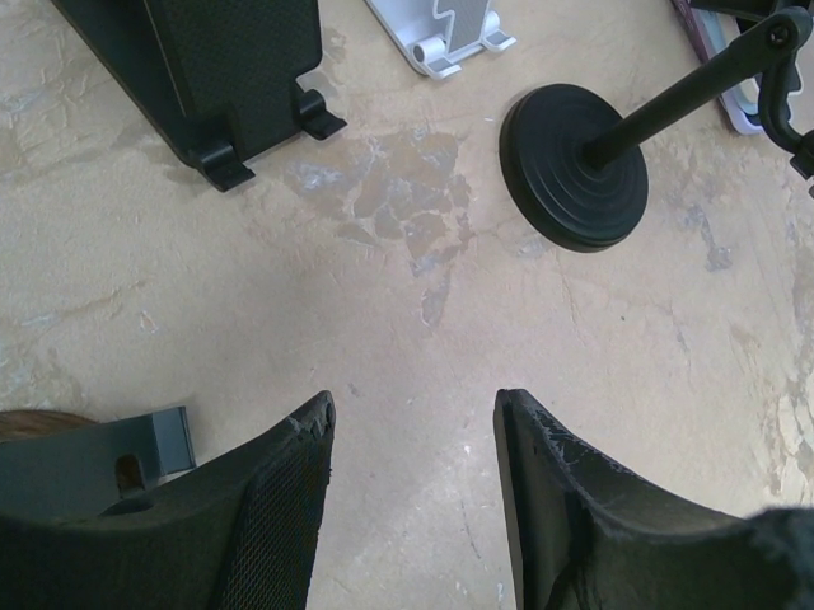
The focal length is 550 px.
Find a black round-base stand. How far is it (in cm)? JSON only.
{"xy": [579, 202], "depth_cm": 33.5}
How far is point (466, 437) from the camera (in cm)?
28.5
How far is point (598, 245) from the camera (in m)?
0.344
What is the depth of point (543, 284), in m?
0.331
